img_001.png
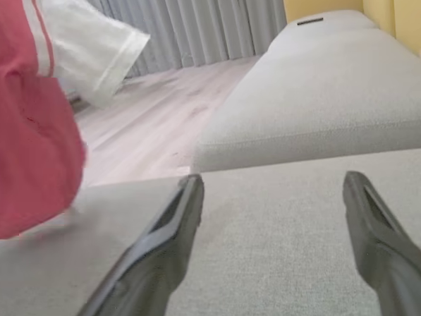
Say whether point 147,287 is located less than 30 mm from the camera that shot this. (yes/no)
No.
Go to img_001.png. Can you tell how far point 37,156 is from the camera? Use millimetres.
359 mm.
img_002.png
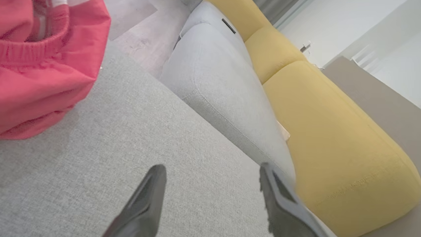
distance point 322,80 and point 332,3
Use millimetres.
1719 mm.
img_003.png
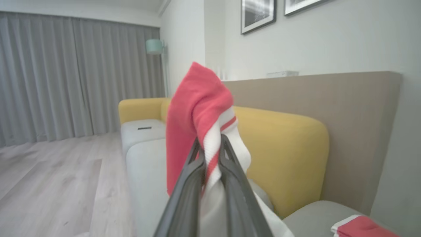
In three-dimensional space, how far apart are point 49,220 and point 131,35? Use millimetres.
3275 mm.
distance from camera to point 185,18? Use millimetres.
2183 mm.
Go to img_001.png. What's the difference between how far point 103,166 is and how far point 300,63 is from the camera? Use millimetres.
794 mm.
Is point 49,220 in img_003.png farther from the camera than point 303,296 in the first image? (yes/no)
Yes.
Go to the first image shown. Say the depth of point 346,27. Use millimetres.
1552 mm.
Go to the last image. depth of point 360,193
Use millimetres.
721 mm.
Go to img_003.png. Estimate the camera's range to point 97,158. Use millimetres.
1997 mm.
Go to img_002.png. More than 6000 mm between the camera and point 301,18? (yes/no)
No.
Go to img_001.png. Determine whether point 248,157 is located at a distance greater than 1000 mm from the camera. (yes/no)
No.
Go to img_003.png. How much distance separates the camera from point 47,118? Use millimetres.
2680 mm.
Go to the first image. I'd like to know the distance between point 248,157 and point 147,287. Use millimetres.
593 mm.
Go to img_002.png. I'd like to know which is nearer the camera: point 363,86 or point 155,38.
Point 363,86.
